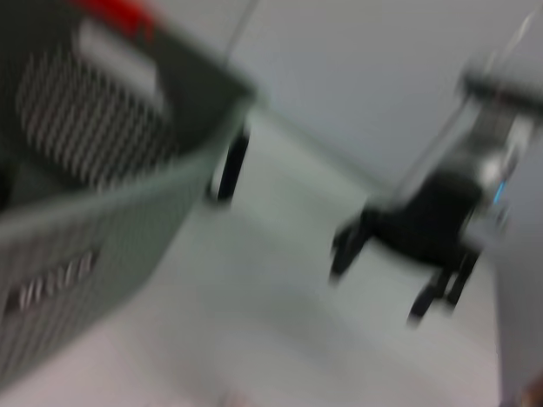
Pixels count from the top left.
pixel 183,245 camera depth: 55.0 centimetres.
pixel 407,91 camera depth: 86.3 centimetres.
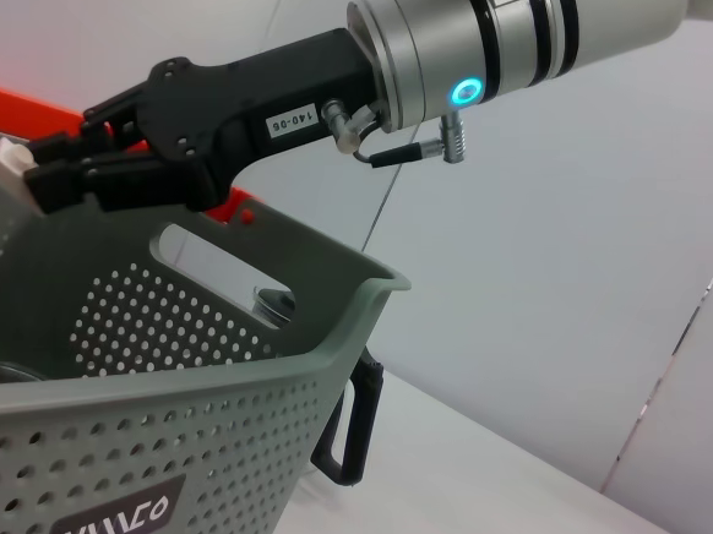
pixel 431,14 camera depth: 30.9 centimetres.
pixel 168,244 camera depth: 62.7 centimetres.
